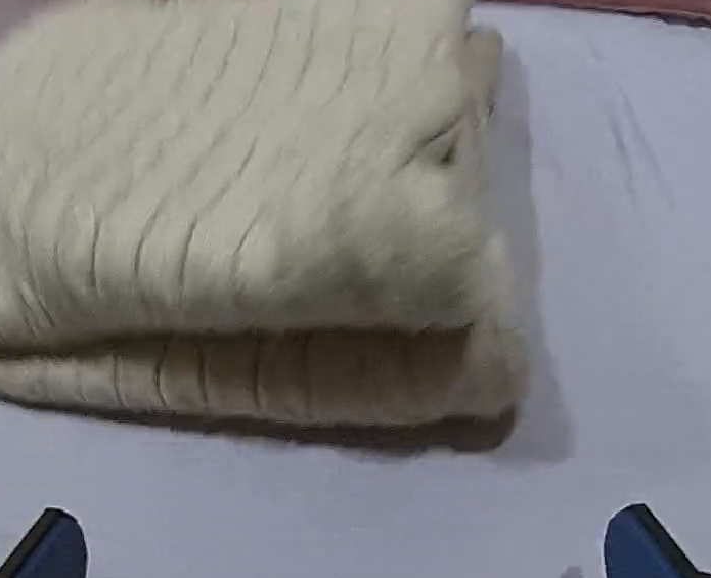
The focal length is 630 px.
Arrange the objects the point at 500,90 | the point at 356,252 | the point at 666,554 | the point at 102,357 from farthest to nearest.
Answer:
the point at 500,90 → the point at 102,357 → the point at 356,252 → the point at 666,554

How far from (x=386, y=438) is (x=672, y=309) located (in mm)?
91

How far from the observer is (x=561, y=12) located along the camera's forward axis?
0.271m

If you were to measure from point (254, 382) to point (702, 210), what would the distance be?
15.3 cm

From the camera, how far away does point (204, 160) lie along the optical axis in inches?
6.34

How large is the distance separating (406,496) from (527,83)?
0.167 metres

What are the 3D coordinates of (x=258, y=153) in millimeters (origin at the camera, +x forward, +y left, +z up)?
(157, 24, 34)

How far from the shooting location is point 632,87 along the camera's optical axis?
22.9 centimetres

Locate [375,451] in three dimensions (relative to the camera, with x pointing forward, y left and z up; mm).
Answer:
(159, -5, -42)

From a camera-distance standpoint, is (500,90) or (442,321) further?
(500,90)

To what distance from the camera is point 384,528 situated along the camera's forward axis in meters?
0.146

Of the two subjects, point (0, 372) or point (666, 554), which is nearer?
point (666, 554)

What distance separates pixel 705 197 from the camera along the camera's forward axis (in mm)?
190

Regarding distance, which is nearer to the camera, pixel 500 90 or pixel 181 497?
pixel 181 497

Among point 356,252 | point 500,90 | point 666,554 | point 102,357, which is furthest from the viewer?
point 500,90

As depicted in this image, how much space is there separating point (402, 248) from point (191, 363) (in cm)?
7.0

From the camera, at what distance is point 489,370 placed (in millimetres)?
141

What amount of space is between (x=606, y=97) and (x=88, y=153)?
187 mm

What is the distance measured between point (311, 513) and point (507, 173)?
0.416ft

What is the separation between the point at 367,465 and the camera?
0.157 m

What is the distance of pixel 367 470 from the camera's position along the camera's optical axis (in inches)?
6.16

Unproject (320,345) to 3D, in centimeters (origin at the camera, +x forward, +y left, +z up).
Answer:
(15.4, 0.8, -1.4)

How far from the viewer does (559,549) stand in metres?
0.134
